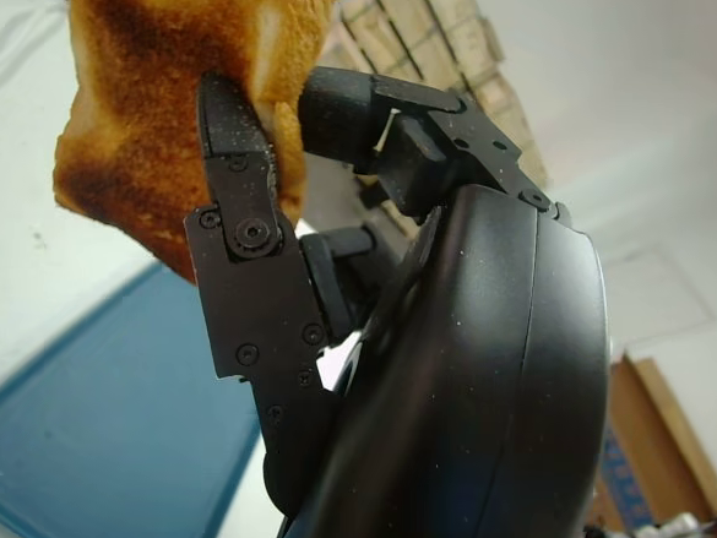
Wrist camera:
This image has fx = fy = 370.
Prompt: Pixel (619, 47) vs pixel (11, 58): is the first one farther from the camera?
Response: Yes

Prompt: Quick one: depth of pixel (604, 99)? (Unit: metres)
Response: 2.73 metres

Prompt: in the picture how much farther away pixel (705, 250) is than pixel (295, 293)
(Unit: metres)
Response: 2.88 metres

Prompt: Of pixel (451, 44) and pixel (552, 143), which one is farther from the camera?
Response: Pixel (552, 143)

